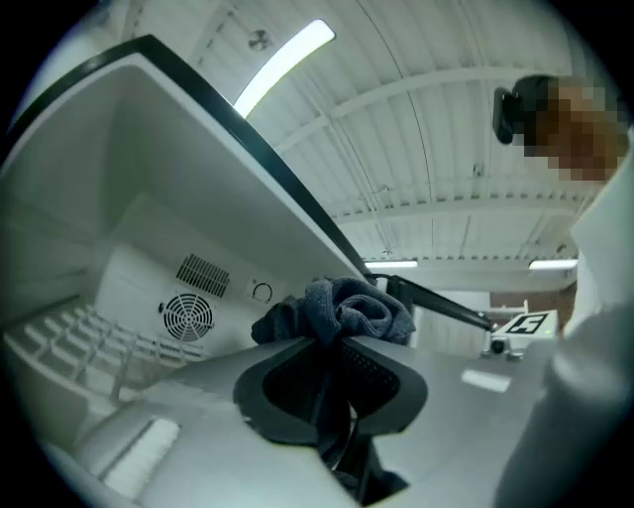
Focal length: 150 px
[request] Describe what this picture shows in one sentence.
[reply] A wide-angle view from a gripper with dark jaws shows a bunched dark blue-grey cloth in front of an open white compartment with a wire rack and vents, while a person with a blurred face stands at the right under a white ribbed ceiling.
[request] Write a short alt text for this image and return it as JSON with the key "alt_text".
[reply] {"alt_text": "Fisheye gripper view of a crumpled dark cloth by an open white compartment, with a person at the right"}
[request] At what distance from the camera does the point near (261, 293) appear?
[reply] 31 centimetres
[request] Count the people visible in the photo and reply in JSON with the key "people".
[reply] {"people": 1}
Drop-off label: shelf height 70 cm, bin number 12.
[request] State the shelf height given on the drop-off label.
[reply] The shelf height on the label is 70 cm.
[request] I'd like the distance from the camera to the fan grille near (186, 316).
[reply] 18 centimetres
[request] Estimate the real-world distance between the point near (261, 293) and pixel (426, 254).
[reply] 324 centimetres
